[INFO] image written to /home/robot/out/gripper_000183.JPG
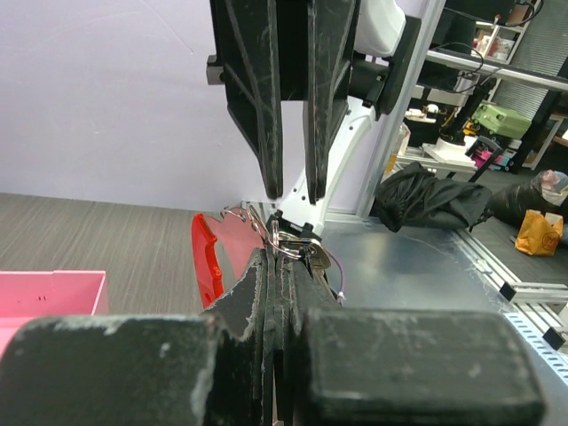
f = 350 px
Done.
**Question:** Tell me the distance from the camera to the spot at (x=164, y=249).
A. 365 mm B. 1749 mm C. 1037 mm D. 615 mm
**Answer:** D

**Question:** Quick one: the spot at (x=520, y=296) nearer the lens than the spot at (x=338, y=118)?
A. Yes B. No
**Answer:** B

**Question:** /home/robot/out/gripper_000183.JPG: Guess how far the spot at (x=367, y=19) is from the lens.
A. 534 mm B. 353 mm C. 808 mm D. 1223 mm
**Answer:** B

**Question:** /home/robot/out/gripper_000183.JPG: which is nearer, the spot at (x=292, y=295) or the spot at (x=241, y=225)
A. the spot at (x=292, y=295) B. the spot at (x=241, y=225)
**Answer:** A

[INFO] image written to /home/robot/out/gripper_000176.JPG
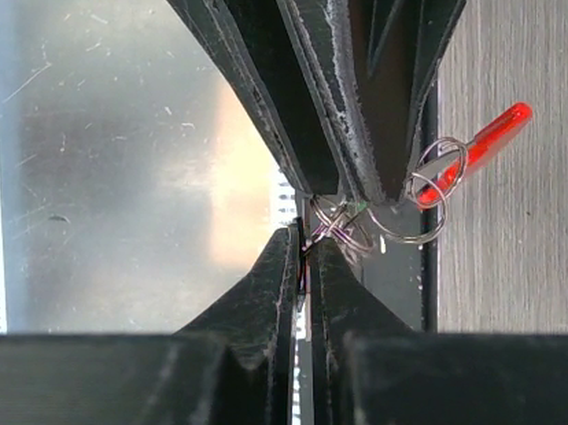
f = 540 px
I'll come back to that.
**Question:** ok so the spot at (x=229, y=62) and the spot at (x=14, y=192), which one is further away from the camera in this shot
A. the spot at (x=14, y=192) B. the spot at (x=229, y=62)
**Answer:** A

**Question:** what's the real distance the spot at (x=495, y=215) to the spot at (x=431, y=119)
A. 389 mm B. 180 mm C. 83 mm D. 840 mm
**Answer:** C

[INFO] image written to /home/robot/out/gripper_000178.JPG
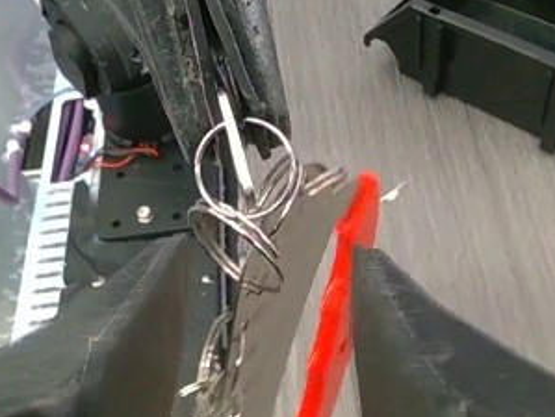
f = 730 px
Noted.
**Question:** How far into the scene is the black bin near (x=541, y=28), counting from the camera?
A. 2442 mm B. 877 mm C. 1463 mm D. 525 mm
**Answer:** D

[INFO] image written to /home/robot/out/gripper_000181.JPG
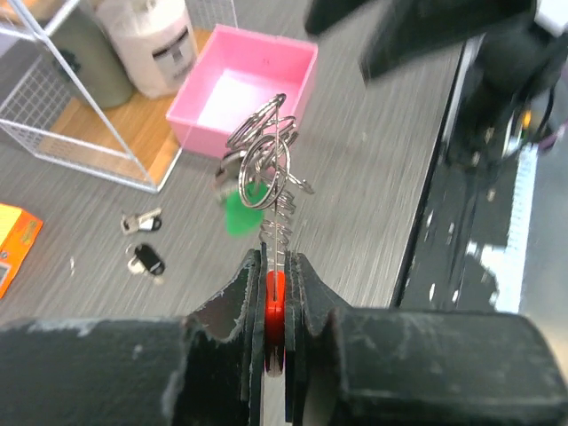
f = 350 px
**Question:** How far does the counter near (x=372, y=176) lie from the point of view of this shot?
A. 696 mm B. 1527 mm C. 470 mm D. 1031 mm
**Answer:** C

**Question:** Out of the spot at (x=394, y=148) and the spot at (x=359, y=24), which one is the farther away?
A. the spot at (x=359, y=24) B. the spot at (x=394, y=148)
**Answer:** A

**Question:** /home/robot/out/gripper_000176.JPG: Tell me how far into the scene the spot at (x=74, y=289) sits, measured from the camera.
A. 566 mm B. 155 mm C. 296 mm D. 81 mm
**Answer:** A

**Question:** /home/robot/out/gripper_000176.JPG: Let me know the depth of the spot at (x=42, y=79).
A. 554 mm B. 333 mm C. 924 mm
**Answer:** A

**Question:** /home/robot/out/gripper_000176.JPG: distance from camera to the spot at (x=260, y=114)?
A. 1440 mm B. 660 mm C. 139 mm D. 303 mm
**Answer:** C

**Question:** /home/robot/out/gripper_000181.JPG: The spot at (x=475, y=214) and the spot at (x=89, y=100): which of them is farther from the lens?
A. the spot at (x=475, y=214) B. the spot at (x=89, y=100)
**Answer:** A

